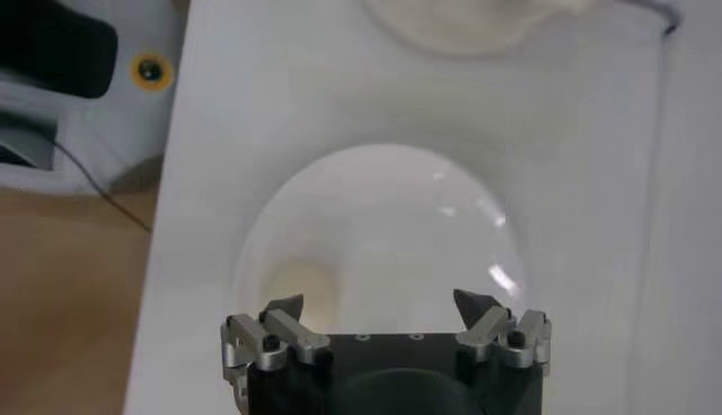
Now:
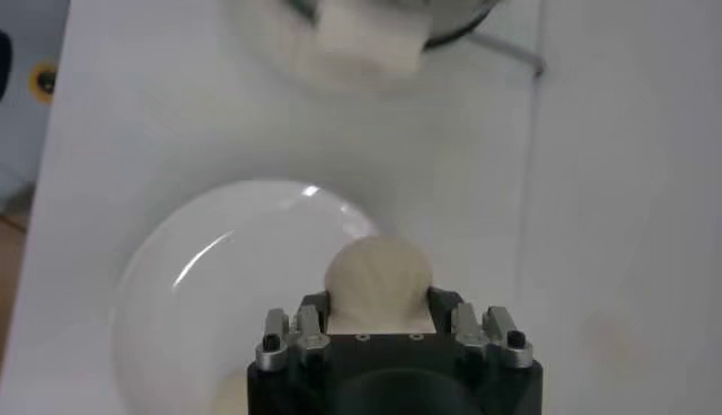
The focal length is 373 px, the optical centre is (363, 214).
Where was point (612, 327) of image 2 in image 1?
out of view
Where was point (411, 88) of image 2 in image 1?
[526, 48]
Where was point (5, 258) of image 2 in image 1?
[108, 237]
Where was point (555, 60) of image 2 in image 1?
[693, 10]
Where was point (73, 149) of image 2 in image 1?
[197, 115]
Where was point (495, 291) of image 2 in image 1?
[617, 273]
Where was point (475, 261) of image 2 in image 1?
[594, 238]
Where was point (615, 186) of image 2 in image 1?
out of view
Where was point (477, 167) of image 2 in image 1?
[598, 135]
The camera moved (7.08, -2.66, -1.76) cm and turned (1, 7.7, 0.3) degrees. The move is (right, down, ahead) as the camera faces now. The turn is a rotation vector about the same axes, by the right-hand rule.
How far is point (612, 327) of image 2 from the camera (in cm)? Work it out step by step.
In image 1: out of view, so can't triangulate
Estimated depth ≈ 59.1 cm
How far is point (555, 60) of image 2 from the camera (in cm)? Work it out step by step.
In image 1: (693, 10)
Lens distortion: small
Without the rotation = (693, 10) rotated by (-1, -7.7, -0.3) degrees = (609, 36)
Parallax in x = 609 − 555 = 54 px
Pixels from centre = 609 − 363 = 246 px
Depth = (focal length × move right − pixels from centre × move ahead) / parallax = (373 × 7.08 − 246 × (-1.76)) / 54 = (2640.84 − (-432.96)) / 54 = 3073.8 / 54 = 56.9 cm
